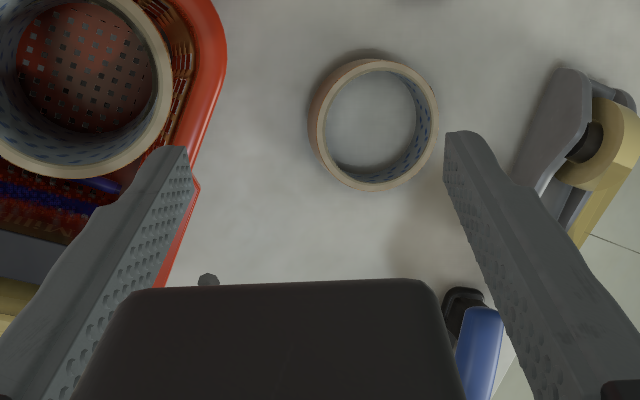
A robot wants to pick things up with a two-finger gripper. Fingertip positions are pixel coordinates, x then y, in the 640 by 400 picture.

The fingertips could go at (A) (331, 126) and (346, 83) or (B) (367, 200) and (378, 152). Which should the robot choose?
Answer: B

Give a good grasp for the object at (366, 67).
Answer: [[384, 91], [403, 49]]

